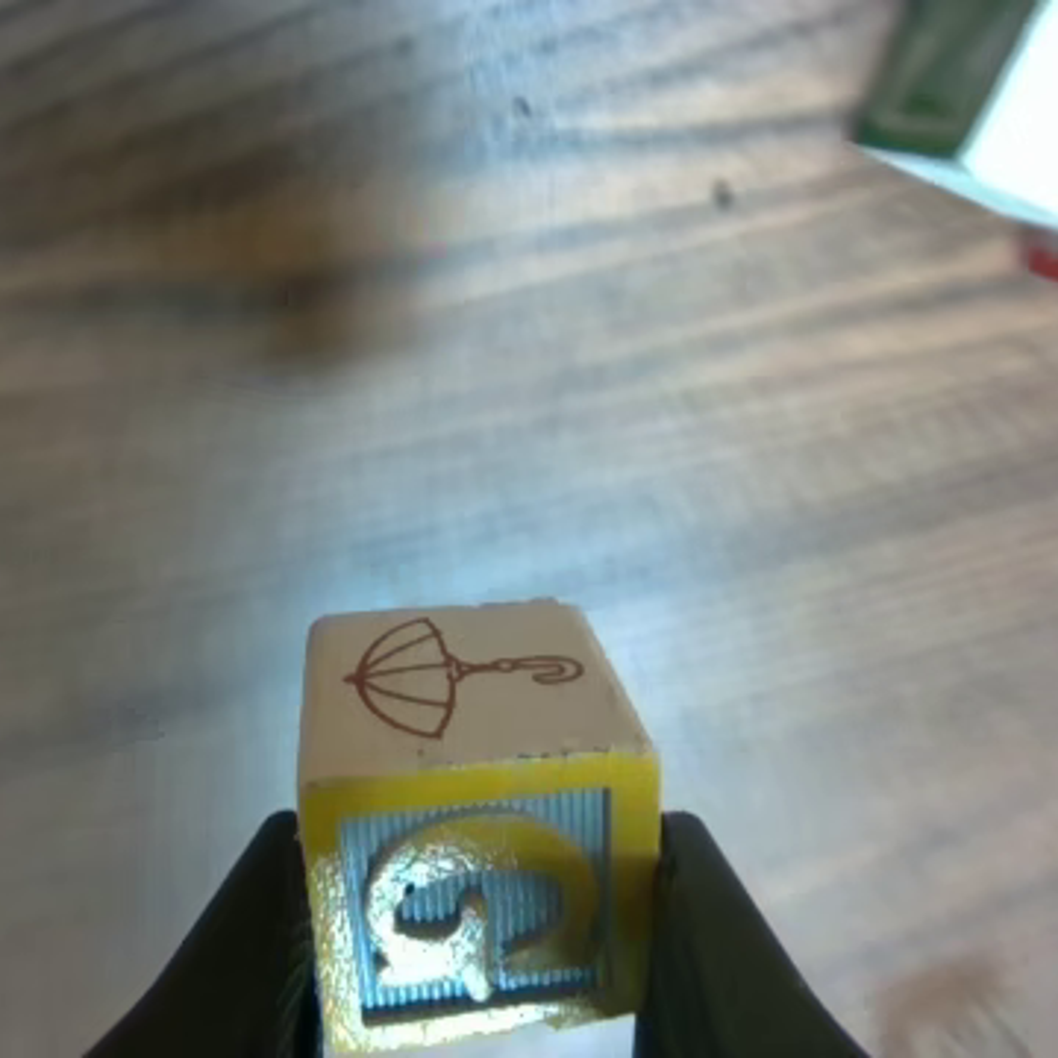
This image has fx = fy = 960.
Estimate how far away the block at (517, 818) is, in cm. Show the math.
Actual size: about 2.9 cm
Endpoints: (305, 838), (656, 806)
Size in pixels = sqrt((656 - 305)^2 + (838 - 806)^2) = 352 px
Depth = focal length * actual size / size in pixels = 960 * 2.9 / 352 = 7.9 cm
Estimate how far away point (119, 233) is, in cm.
13.2
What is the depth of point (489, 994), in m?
0.081
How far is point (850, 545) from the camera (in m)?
0.172
